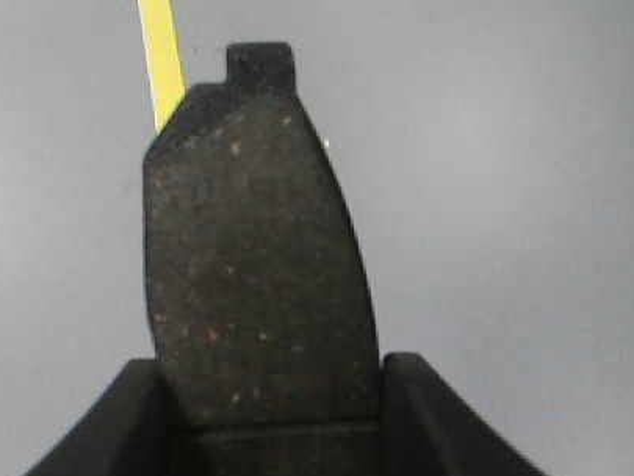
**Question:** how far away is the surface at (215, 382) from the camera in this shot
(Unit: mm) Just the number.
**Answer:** 111

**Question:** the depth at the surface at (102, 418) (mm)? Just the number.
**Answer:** 95

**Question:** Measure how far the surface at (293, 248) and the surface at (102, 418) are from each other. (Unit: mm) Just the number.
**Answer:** 35

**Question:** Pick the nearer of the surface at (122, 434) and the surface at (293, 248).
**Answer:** surface at (122, 434)

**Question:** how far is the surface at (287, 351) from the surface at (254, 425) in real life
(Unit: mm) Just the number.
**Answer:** 11

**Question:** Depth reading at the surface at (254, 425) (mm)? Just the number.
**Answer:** 111

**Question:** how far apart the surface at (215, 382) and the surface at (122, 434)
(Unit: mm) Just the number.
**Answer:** 22

